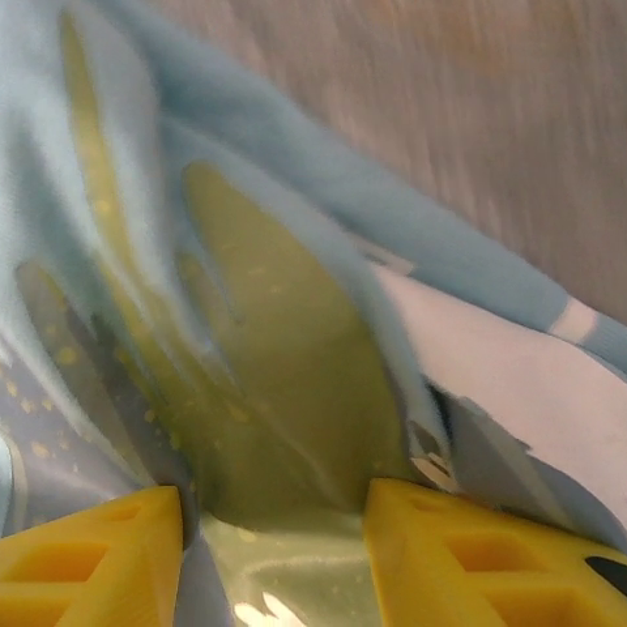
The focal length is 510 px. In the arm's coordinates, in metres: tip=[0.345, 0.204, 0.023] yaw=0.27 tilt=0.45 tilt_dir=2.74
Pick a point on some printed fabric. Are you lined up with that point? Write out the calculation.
Printed fabric: at (268, 354)
Going straight down, the gripper lands at: (278, 501)
Error right in the picture ≈ 0.000 m
Error up in the picture ≈ 0.029 m
Picture right, in the arm's axes = (cos(yaw), sin(yaw)) = (cos(0.27), sin(0.27)) = (0.964, 0.267)
Picture up, in the arm's axes = (-sin(yaw), cos(yaw)) = (-0.267, 0.964)
Move = error right * picture right + error up * picture up = 0.000 * (0.964, 0.267) + 0.029 * (-0.267, 0.964) = (-0.008, 0.028) m
Goal = tip + move = (0.345, 0.204) + (-0.008, 0.028) = (0.337, 0.232) m
Distance to move = sqrt((-0.008)^2 + 0.028^2) = 0.029 m
Lined up (within 0.02 m)? 0.029 >= 0.02, so no
